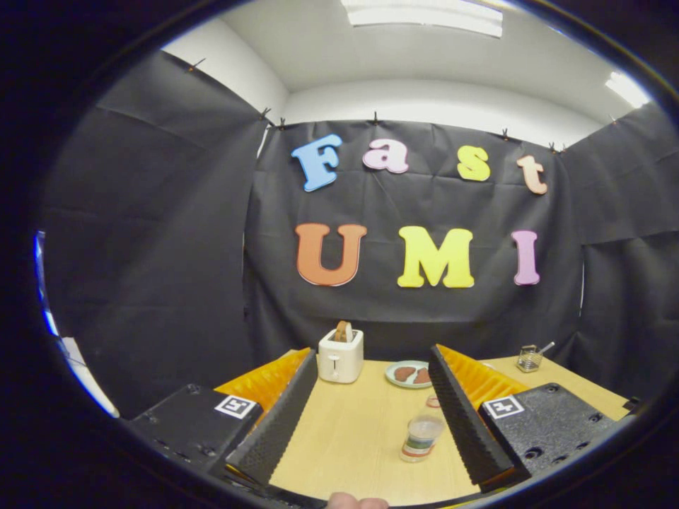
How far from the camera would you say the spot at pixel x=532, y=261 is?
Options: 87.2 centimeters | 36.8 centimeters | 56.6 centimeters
87.2 centimeters
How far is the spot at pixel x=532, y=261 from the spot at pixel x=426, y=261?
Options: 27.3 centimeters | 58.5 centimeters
58.5 centimeters
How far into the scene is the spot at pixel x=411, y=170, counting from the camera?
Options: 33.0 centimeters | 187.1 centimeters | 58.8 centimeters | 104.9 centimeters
104.9 centimeters
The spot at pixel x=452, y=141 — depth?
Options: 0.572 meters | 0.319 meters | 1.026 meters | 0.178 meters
1.026 meters
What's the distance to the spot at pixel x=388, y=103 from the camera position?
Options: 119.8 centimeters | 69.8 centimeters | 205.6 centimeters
119.8 centimeters
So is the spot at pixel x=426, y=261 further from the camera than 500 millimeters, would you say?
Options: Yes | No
Yes
